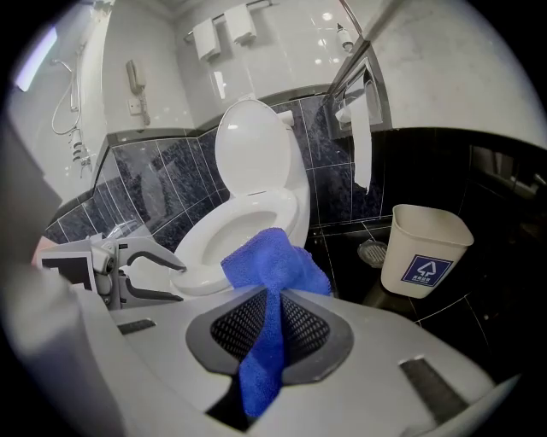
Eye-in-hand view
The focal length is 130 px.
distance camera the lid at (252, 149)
Approximately 0.516 metres
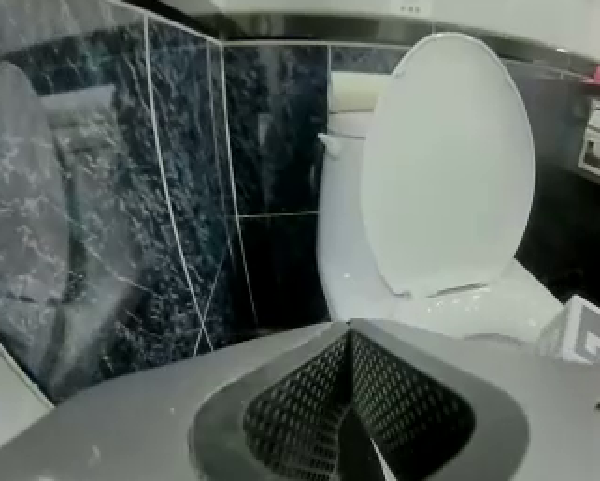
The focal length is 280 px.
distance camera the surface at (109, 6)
Approximately 0.155 metres
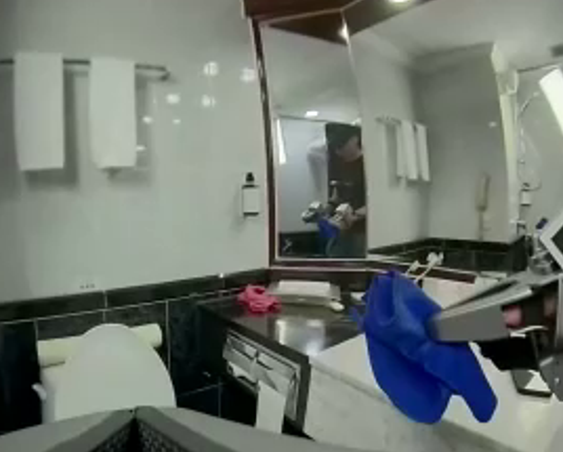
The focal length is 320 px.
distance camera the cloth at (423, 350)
Approximately 0.290 metres
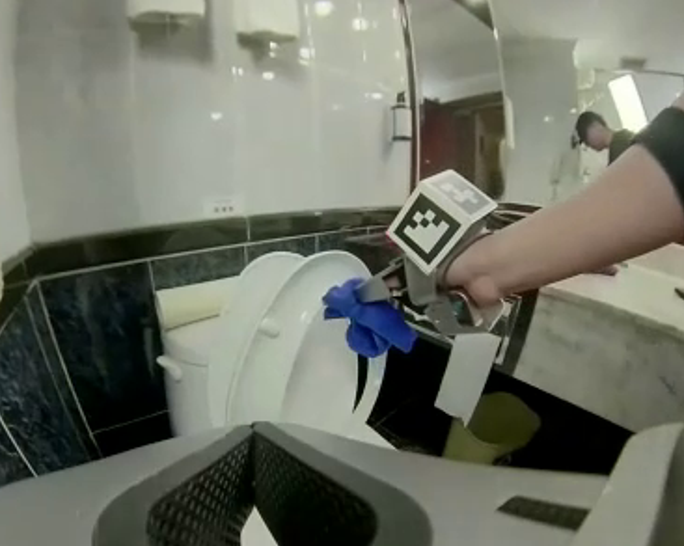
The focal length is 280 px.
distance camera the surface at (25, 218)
Approximately 0.283 metres
